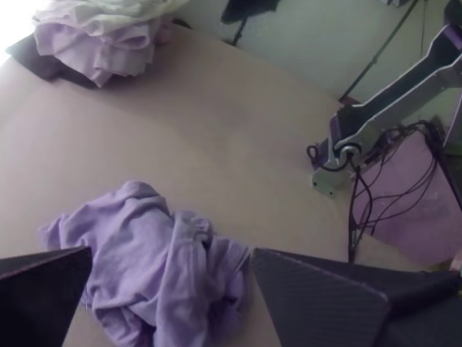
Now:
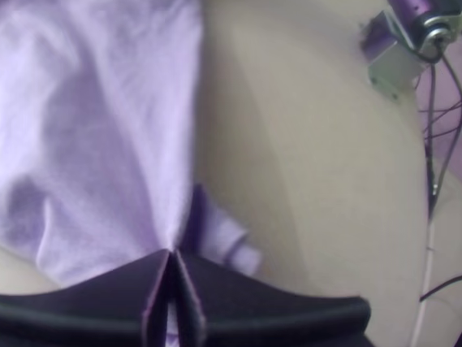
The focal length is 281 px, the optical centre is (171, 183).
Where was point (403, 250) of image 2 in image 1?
hidden
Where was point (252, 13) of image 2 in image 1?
[243, 145]
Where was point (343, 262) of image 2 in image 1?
hidden
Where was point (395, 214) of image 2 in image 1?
hidden
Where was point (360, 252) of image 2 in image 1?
hidden
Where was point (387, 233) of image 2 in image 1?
hidden
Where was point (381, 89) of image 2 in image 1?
[320, 189]
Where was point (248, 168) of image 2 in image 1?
[230, 230]
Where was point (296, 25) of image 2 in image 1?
[268, 151]
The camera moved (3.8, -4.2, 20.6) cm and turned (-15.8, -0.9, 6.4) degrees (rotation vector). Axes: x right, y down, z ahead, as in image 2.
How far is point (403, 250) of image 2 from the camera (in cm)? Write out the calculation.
Same point in image 1: hidden, so can't triangulate
Depth by eye ≈ 19.7 cm
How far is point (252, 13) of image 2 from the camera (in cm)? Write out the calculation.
Same point in image 1: (243, 145)
Lens distortion: too large to triangulate
Depth by eye ≈ 22.9 cm
